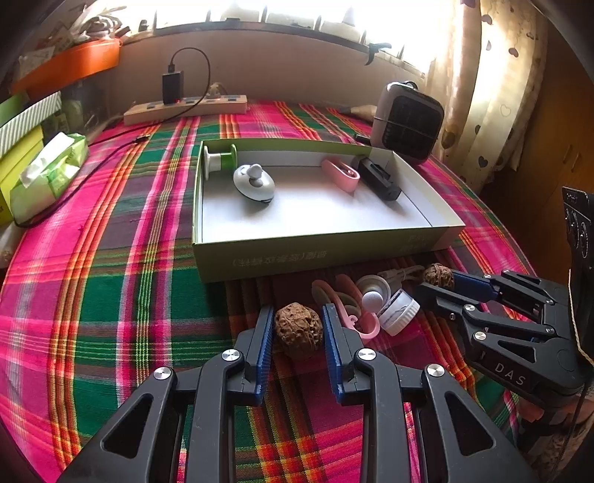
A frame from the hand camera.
The vertical direction in the picture that takes the walnut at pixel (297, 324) to the green-rimmed white box at pixel (314, 225) is up.
the green-rimmed white box at pixel (314, 225) is the destination; in depth from the camera, the walnut goes farther
